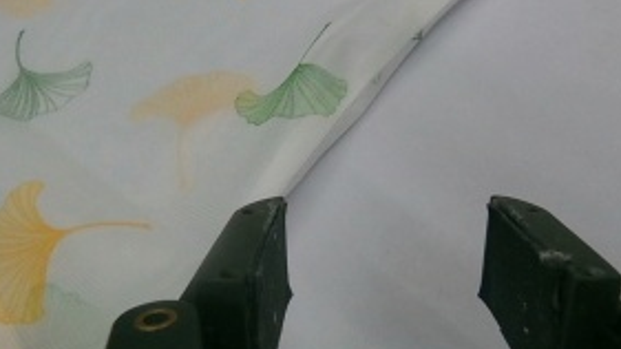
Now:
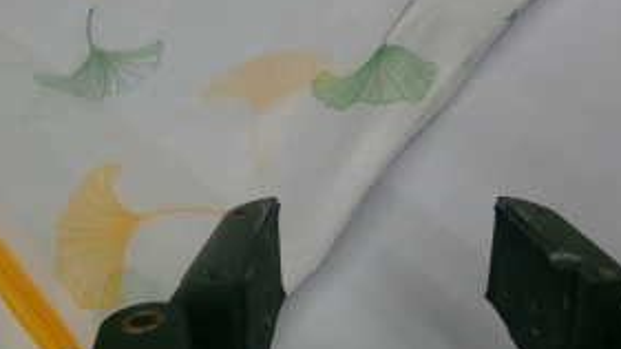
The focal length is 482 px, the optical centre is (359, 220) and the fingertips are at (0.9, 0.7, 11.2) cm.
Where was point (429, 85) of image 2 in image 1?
[340, 100]
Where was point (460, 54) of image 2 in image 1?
[370, 71]
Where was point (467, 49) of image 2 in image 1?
[376, 67]
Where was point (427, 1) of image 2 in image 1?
[341, 23]
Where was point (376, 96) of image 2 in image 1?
[289, 111]
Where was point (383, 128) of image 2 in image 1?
[295, 142]
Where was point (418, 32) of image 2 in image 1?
[332, 52]
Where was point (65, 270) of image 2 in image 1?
out of view
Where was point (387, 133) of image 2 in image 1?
[299, 146]
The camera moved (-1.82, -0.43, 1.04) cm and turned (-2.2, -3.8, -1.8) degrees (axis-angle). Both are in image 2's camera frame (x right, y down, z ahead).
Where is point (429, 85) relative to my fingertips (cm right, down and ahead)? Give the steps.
Match in image 1: (340, 100)
Lens distortion: small
Without the rotation = (340, 100) rotated by (2.2, 3.8, 1.8) degrees = (376, 80)
Disparity in x = 376 − 429 = -53 px
Pixels from centre = 376 − 359 = 17 px
Depth = (focal length × move right − pixels from centre × move ahead) / disparity = (482 × (-1.82) − 17 × 1.04) / (-53) = (-877.24 − 17.68) / (-53) = -894.92 / (-53) = 16.9 cm
Right of the camera = (x − centre x) × depth / focal length = (429 − 359) × 16.9 / 482 = 2.5 cm
Down from the camera = (y − centre y) × depth / focal length = (85 − 220) × 16.9 / 482 = -4.7 cm
From the fingertips = (right, down, depth) − fingertips = (2.5, -4.7, 16.9) − (0.9, 0.7, 11.2) = (1.6, -5.4, 5.7) cm
Between the fingers? no
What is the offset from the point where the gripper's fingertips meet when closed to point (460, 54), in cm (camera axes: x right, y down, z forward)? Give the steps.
Match in image 1: (370, 71)
Lens distortion: small
Without the rotation = (370, 71) rotated by (2.2, 3.8, 1.8) degrees = (407, 51)
Disparity in x = 407 − 460 = -53 px
Pixels from centre = 407 − 359 = 48 px
Depth = (focal length × move right − pixels from centre × move ahead) / disparity = (482 × (-1.82) − 48 × 1.04) / (-53) = (-877.24 − 49.92) / (-53) = -927.16 / (-53) = 17.5 cm
Right of the camera = (x − centre x) × depth / focal length = (460 − 359) × 17.5 / 482 = 3.7 cm
Down from the camera = (y − centre y) × depth / focal length = (54 − 220) × 17.5 / 482 = -6.0 cm
From the fingertips = (right, down, depth) − fingertips = (3.7, -6.0, 17.5) − (0.9, 0.7, 11.2) = (2.8, -6.7, 6.3) cm
Between the fingers? no
